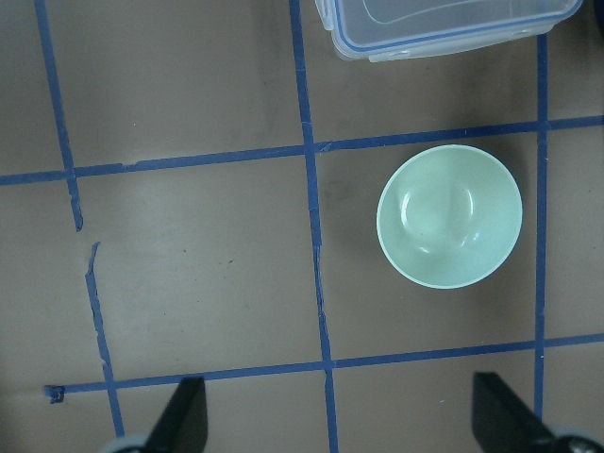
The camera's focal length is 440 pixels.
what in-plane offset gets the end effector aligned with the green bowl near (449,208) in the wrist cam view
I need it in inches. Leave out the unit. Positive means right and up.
(5.5, 1.7)

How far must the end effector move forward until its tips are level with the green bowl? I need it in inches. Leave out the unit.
12.0

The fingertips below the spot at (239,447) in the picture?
no

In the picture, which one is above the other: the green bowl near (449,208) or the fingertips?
the green bowl near (449,208)

